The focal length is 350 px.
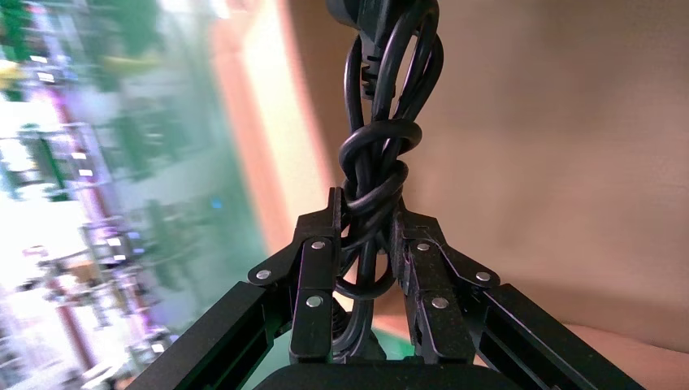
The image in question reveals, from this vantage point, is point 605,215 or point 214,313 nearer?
point 214,313

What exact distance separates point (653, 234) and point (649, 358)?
0.065 metres

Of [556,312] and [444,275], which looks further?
[556,312]

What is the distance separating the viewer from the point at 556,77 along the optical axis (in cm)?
16.7

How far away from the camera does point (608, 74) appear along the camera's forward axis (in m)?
0.153

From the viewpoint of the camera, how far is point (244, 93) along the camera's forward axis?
36.1 cm

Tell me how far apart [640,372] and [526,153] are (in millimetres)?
121

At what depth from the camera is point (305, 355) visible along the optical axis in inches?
3.09

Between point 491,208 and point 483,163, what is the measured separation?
2.8 centimetres

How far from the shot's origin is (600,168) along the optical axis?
6.58 inches

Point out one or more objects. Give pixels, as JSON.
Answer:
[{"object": "power cord", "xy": [375, 175]}]

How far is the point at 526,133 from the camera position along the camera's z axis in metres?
0.185

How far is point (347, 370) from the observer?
0.233 feet

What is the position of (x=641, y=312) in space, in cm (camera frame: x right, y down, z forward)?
(14.9, 5.7, 17.6)

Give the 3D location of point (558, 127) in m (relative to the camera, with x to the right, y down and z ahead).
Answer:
(0.105, -0.036, 0.174)

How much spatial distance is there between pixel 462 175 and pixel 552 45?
0.276 ft

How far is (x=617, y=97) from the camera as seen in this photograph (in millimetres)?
153
